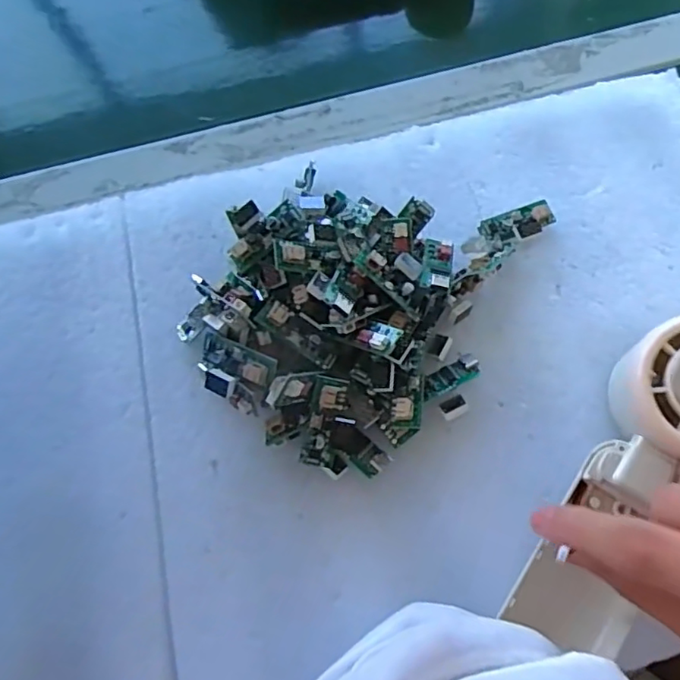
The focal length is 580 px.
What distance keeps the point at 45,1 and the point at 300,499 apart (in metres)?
1.46

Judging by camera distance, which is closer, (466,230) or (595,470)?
(595,470)

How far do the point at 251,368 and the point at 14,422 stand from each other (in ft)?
0.41

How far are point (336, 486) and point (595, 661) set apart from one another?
11.8cm

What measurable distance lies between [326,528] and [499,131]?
0.23 metres

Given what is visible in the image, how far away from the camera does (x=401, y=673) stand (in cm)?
18.6

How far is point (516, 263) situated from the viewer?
0.28m

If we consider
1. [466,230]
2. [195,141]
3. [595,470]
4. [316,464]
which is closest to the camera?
[595,470]

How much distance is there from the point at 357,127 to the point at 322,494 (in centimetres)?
22.4

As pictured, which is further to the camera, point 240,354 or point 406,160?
point 406,160

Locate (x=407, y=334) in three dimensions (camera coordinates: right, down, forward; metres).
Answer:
(0.032, -0.004, 0.266)

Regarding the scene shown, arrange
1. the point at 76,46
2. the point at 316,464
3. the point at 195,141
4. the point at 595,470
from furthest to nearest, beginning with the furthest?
the point at 76,46
the point at 195,141
the point at 316,464
the point at 595,470

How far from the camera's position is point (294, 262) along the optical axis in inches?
10.10

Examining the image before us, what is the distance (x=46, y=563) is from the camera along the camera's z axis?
277mm

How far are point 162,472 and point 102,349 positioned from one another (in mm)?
70

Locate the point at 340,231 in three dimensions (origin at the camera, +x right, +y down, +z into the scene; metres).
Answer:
(0.001, -0.052, 0.271)

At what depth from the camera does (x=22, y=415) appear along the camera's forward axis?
0.975 feet

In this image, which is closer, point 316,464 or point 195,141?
point 316,464

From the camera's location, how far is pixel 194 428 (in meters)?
0.28

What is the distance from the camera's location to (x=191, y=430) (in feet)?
0.92

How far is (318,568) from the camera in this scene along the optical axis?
0.26m

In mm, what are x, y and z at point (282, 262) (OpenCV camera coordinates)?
(-24, -35, 256)

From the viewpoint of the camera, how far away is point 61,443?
28.9 cm
